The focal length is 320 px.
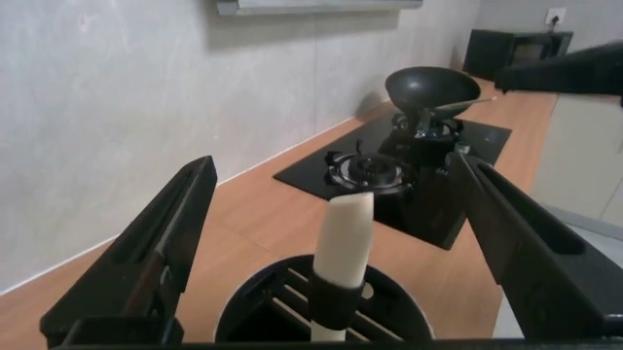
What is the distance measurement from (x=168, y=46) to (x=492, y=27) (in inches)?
69.41

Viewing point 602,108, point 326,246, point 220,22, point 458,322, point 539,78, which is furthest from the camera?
point 602,108

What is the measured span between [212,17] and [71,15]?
22.6 cm

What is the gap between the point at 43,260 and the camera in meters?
0.480

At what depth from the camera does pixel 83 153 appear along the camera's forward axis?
478 mm

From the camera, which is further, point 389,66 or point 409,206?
point 389,66

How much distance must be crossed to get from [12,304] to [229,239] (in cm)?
30.5

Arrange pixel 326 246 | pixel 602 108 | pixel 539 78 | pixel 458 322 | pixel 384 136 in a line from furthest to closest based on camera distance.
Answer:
1. pixel 602 108
2. pixel 384 136
3. pixel 458 322
4. pixel 539 78
5. pixel 326 246

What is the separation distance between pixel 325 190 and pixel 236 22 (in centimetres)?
38.8

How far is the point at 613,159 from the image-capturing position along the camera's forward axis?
1.377 metres

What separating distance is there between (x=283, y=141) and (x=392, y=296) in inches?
27.35

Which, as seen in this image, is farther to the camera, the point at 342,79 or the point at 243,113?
the point at 342,79

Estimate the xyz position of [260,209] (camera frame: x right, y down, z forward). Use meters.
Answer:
(-0.105, 0.065, 0.644)

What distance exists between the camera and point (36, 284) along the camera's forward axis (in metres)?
0.458

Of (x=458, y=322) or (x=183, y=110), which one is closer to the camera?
(x=458, y=322)

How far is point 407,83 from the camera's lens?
3.354ft

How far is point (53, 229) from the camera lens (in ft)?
1.571

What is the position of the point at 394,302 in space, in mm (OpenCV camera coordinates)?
(57, 86, 215)

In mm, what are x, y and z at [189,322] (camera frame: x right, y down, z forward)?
(-160, 189, 407)

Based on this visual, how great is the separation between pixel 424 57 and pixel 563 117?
719 millimetres

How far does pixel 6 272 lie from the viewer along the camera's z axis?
449mm

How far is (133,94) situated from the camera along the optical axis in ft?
1.670

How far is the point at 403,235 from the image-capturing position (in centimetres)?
58.1
